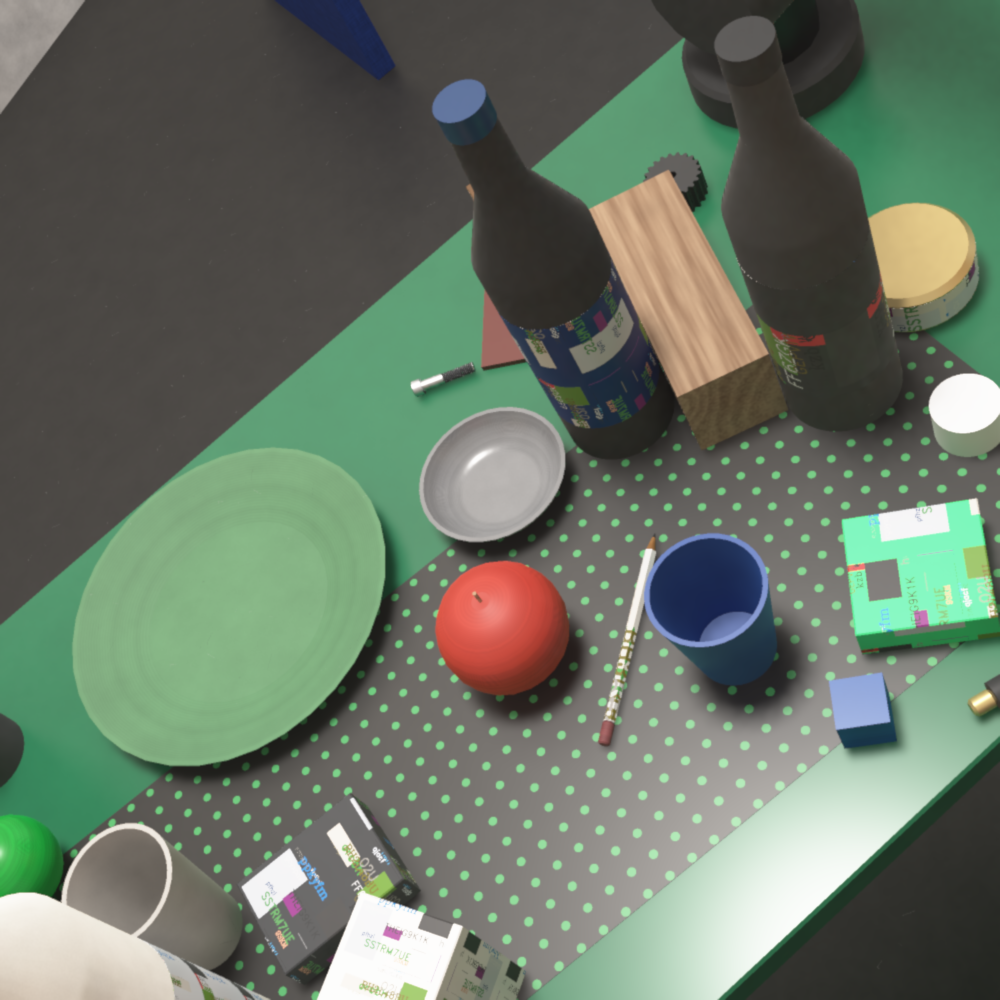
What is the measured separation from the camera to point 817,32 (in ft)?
3.503

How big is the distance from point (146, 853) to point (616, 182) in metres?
0.593

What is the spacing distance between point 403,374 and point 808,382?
1.074ft

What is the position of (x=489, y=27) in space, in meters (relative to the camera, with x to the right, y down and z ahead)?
(-0.019, -0.860, 2.662)

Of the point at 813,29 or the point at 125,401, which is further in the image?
the point at 125,401

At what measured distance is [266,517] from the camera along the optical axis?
1.062 m

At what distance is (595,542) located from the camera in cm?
95.8

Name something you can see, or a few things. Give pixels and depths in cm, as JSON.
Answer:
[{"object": "can", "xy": [924, 263], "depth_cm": 93.4}, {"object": "bolt", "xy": [440, 379], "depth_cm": 106.4}]

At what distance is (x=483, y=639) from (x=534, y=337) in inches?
7.19

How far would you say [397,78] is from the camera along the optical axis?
8.797 feet

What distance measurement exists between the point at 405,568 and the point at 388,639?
53 millimetres

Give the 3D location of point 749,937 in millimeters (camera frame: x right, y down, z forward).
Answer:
(136, 239, 797)

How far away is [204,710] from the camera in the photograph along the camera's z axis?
994mm

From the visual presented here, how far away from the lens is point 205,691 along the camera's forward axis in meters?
1.004

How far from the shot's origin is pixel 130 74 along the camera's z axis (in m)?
2.985

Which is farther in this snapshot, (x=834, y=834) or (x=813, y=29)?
(x=813, y=29)

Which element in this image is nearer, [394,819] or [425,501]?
[394,819]

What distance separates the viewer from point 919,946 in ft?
5.314
